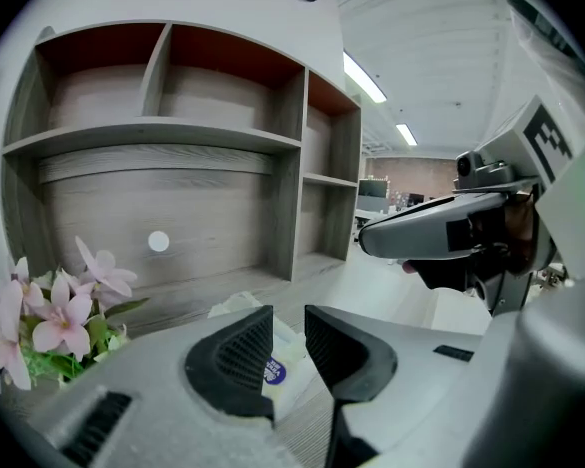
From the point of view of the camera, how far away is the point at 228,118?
0.304m

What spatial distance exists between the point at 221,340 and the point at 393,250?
120 mm

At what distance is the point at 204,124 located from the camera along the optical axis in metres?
0.184

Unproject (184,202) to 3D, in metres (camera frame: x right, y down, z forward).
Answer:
(-0.248, -0.073, 0.300)

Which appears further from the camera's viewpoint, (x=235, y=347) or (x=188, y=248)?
(x=188, y=248)

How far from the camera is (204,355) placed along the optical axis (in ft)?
0.156

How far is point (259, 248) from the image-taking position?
1.487 feet

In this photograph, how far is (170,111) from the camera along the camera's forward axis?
22.1cm

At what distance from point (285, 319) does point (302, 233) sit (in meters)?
0.331

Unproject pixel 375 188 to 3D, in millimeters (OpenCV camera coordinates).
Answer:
(1361, -745, 2256)

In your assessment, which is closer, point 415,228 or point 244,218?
point 415,228

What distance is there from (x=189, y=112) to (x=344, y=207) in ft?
1.753

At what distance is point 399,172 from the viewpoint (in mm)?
4014

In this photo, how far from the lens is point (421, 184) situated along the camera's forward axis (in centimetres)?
361.3

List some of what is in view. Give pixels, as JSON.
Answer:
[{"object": "pack", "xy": [269, 371]}]

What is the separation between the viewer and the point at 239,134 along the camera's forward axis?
9.15 inches

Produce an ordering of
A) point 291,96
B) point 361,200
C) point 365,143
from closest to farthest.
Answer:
point 291,96, point 361,200, point 365,143

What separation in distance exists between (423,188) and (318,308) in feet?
17.706
